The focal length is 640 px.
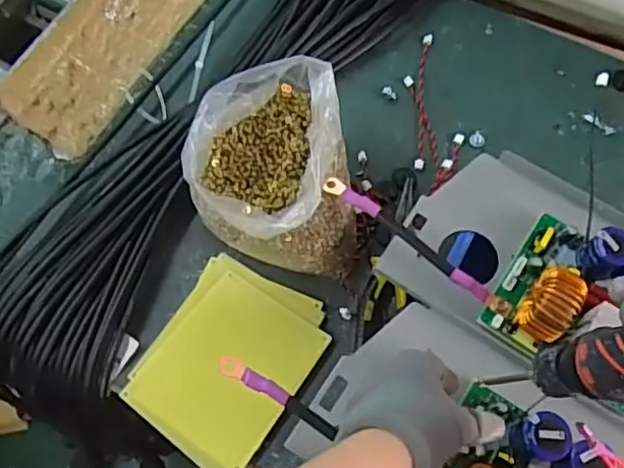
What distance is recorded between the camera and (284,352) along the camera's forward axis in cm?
61.4

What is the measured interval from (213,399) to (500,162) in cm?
35.1

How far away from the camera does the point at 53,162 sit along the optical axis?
69.5 cm

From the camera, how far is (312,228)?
581mm

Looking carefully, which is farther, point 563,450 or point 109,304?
point 109,304

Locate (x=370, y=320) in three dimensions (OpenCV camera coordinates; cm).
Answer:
(5.6, 8.4, 61.9)

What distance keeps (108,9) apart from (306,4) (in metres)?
0.24

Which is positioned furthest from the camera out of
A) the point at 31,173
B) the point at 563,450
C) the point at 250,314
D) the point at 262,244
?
the point at 31,173

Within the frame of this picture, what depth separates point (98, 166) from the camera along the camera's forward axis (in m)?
0.70

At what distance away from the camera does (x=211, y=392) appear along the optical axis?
597mm

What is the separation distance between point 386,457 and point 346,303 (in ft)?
0.89

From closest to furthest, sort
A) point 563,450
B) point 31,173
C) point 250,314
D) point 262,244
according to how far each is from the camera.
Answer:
1. point 563,450
2. point 262,244
3. point 250,314
4. point 31,173

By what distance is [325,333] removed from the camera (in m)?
0.63

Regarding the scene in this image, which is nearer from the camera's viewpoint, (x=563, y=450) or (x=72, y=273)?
(x=563, y=450)

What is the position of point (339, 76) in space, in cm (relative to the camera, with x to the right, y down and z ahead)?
(3.2, -18.2, 74.1)

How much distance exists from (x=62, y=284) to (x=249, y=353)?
7.73 inches

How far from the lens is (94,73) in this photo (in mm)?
738

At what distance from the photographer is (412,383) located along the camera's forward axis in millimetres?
430

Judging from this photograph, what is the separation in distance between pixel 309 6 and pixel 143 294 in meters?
0.38

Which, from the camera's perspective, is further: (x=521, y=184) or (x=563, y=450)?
(x=521, y=184)

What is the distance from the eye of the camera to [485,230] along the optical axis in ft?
1.94

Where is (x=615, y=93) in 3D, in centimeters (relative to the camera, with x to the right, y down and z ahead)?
(34.6, -16.1, 73.5)

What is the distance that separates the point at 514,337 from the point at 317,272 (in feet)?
0.64
